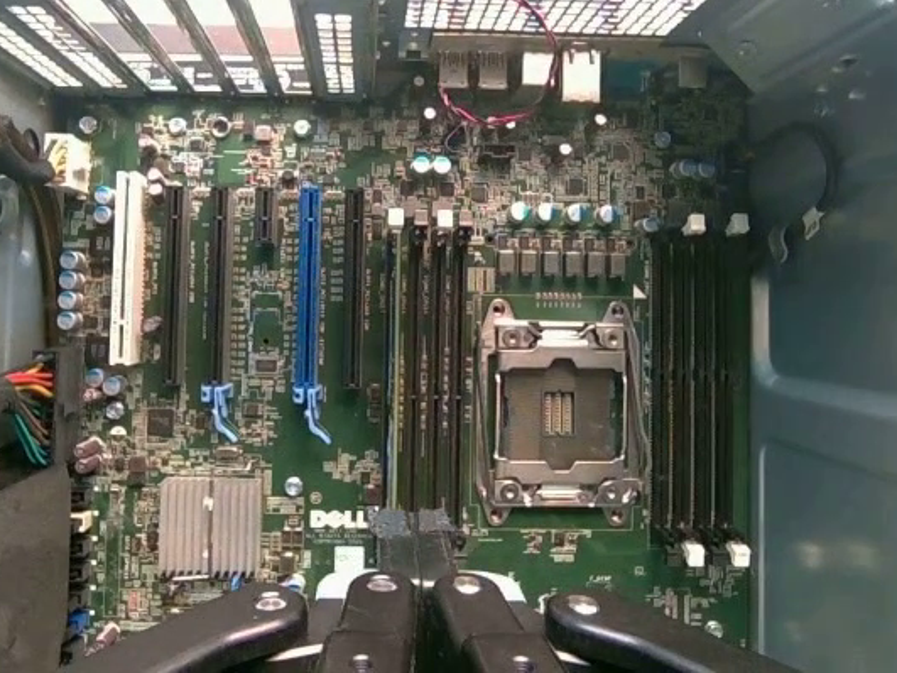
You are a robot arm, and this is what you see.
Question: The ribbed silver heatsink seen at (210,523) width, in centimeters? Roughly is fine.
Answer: about 4cm

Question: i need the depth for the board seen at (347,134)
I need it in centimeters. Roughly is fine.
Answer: about 31cm

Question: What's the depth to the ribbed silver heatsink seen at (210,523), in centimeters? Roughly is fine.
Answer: about 30cm

